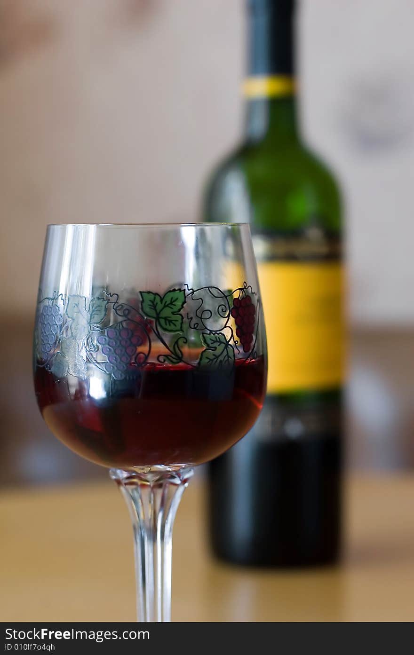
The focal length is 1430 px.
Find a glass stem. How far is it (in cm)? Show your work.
Location: (153, 533)
Edge pixels: (152, 471), (153, 621)
Size in the image = √((153 − 152)² + (621 − 471)²) = 150 px
Actual size ≈ 5.4 cm
Distance from the camera = focal length × actual size ÷ size in the image = 1430 × 5.4 ÷ 150 = 51.5 cm
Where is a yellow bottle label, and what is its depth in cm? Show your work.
Location: (303, 323)
Edge pixels: (299, 263), (307, 388)
Size in the image = √((307 − 299)² + (388 − 263)²) = 125 px
Actual size ≈ 6.0 cm
Distance from the camera = focal length × actual size ÷ size in the image = 1430 × 6.0 ÷ 125 = 68.6 cm
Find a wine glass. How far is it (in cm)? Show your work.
Location: (148, 364)
Edge pixels: (145, 226), (155, 619)
Size in the image = √((155 − 145)² + (619 − 226)²) = 393 px
Actual size ≈ 13.7 cm
Distance from the camera = focal length × actual size ÷ size in the image = 1430 × 13.7 ÷ 393 = 49.8 cm
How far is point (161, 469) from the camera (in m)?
0.51
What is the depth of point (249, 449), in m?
0.71
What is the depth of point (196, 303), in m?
0.49
